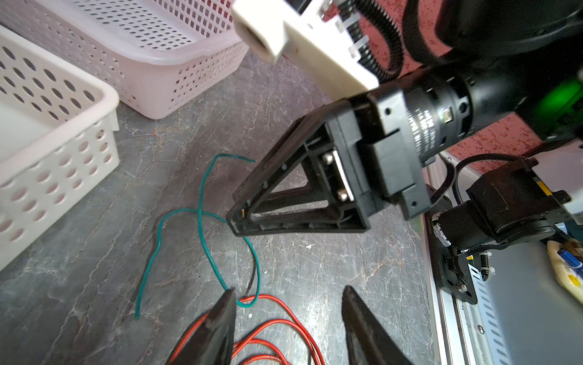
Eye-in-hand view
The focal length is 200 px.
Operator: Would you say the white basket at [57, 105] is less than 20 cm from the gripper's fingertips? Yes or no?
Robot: No
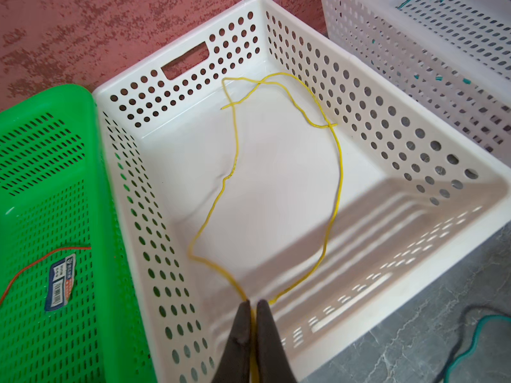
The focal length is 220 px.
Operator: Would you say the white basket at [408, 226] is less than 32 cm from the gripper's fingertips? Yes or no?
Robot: Yes
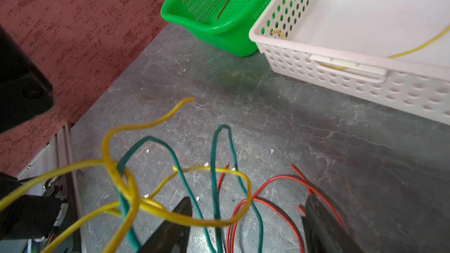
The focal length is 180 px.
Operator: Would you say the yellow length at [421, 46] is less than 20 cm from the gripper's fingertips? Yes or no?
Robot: No
